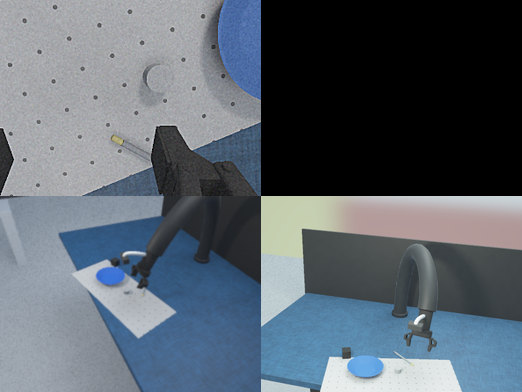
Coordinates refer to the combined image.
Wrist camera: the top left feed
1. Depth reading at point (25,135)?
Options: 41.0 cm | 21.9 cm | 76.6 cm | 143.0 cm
21.9 cm
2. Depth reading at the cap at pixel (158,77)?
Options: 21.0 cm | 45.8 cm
21.0 cm
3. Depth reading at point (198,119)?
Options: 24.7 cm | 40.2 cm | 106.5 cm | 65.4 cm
24.7 cm
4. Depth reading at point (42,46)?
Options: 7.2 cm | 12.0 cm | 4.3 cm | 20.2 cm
20.2 cm
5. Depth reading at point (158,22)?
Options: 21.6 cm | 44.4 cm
21.6 cm
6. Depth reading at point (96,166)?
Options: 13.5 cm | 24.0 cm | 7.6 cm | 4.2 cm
24.0 cm
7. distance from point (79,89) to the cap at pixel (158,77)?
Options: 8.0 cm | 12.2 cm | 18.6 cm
8.0 cm
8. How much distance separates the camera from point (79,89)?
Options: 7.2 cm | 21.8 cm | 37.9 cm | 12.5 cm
21.8 cm
